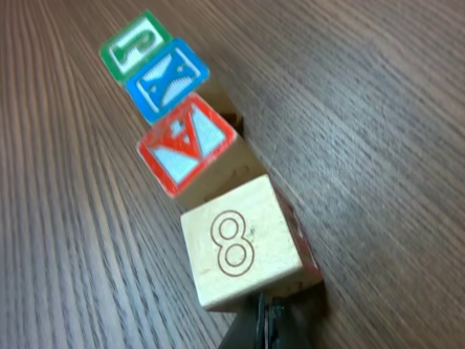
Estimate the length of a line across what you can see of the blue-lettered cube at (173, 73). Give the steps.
Physical size ≈ 2.9 cm
Opposite edges: (137, 105), (195, 55)
Size in pixels = √((195 - 137)² + (105 - 55)²) = 77 px
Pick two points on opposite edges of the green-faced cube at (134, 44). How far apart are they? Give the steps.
Physical size ≈ 2.9 cm
Opposite edges: (108, 68), (158, 23)
Size in pixels = √((158 - 108)² + (68 - 23)²) = 67 px
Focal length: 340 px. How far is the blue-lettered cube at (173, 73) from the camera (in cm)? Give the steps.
Distance = focal length · physical size / size in pixels = 340 · 2.9 / 77 = 12.8 cm
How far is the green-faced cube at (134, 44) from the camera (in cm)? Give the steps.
Distance = focal length · physical size / size in pixels = 340 · 2.9 / 67 = 14.7 cm
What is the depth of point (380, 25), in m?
0.141
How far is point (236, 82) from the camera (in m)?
0.157
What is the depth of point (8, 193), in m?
0.184
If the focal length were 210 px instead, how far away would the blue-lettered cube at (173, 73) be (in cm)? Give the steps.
Distance = focal length · physical size / size in pixels = 210 · 2.9 / 77 = 7.9 cm
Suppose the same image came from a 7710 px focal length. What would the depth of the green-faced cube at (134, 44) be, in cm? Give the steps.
Distance = focal length · physical size / size in pixels = 7710 · 2.9 / 67 = 333.7 cm
